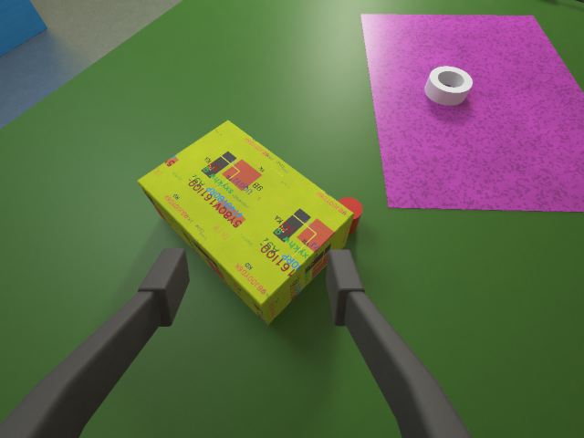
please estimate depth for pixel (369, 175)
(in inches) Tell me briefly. Pixel (369, 175) appears at a camera distance of 13.8 inches.
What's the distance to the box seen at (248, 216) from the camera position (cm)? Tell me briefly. The estimated depth of the box seen at (248, 216) from the camera is 25.4 centimeters.
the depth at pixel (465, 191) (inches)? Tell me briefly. Measured from the camera, pixel (465, 191) is 13.3 inches away.
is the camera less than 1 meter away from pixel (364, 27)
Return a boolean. true
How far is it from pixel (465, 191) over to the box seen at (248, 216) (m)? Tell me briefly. Taking depth into account, pixel (465, 191) and the box seen at (248, 216) are 0.233 meters apart.
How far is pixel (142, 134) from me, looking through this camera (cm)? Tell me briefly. Along the camera's viewing axis, pixel (142, 134) is 38.3 centimeters out.
